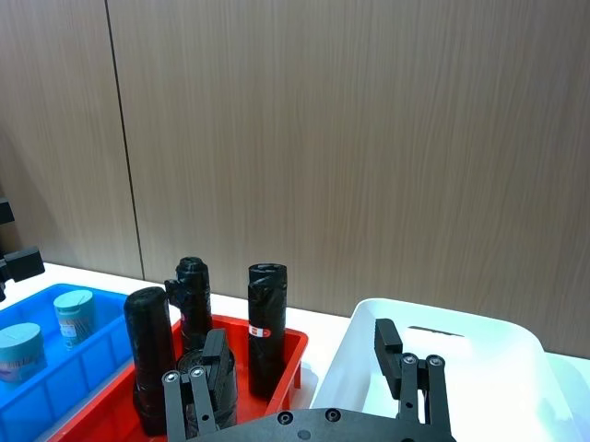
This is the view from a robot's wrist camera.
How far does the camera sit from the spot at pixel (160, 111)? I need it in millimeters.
630 mm
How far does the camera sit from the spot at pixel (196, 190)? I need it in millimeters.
654 mm
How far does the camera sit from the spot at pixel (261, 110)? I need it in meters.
0.574 m
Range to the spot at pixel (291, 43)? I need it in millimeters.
530 mm
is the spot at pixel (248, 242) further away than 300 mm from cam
yes
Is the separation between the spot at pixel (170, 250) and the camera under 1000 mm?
yes
